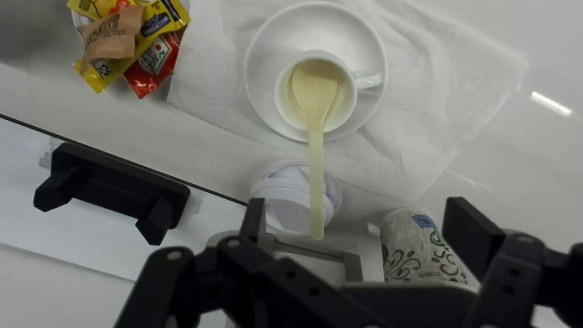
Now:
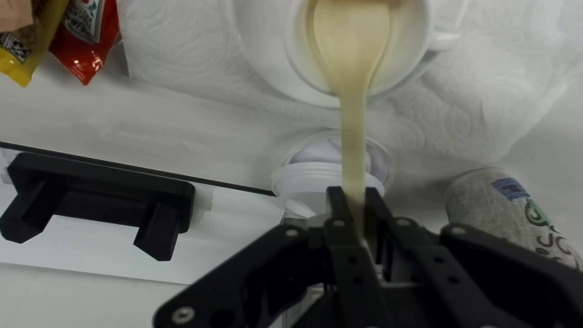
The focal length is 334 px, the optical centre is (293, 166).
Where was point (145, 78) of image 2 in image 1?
[176, 103]
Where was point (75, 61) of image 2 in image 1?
[138, 83]
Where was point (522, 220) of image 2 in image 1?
[426, 240]
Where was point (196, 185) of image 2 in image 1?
[191, 189]
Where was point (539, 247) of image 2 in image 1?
[434, 257]
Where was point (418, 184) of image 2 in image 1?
[360, 213]
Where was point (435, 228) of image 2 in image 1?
[373, 256]
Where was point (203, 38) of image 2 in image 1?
[224, 83]
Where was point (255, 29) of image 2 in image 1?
[258, 83]
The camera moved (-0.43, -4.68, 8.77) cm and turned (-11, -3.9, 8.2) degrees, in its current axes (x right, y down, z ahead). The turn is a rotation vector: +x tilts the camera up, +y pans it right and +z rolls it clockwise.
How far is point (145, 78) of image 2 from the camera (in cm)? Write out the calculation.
In image 1: (176, 103)
Lens distortion: small
Corrected for the turn = (176, 103) rotated by (11, 3.9, -8.2) degrees = (183, 52)
Disparity in x = 183 - 145 = 38 px
Pixels from centre = 183 - 293 = -110 px
Depth = (focal length * move right - pixels from centre * move ahead) / disparity = (334 * (-0.43) - (-110) * 8.77) / 38 = (-143.62 - (-964.7)) / 38 = 821.08 / 38 = 21.6 cm
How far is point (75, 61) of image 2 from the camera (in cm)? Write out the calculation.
In image 1: (138, 83)
Lens distortion: small
Corrected for the turn = (138, 83) rotated by (11, 3.9, -8.2) degrees = (141, 38)
Disparity in x = 141 - 75 = 66 px
Pixels from centre = 141 - 293 = -152 px
Depth = (focal length * move right - pixels from centre * move ahead) / disparity = (334 * (-0.43) - (-152) * 8.77) / 66 = (-143.62 - (-1333.04)) / 66 = 1189.42 / 66 = 18.0 cm
